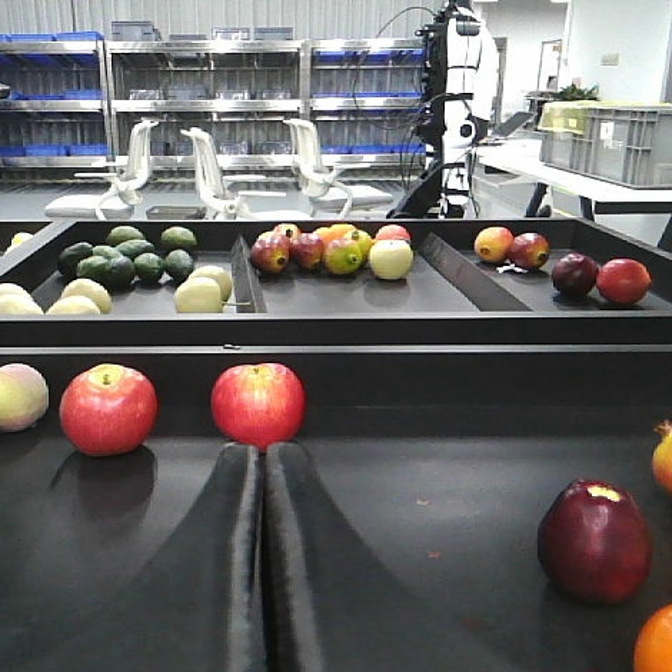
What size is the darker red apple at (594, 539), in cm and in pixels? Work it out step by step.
True size ≈ 8.4 cm
Edges: (594, 481), (594, 602)
Size in pixels = 602 - 481 = 121 px
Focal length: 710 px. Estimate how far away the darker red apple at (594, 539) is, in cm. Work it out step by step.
Depth = focal length · true size / size in pixels = 710 · 8.4 / 121 = 49.3 cm
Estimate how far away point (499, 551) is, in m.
0.58
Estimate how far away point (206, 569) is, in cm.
7.8
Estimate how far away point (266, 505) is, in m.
0.10
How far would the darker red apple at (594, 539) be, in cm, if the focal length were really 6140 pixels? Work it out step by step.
Depth = focal length · true size / size in pixels = 6140 · 8.4 / 121 = 426.2 cm
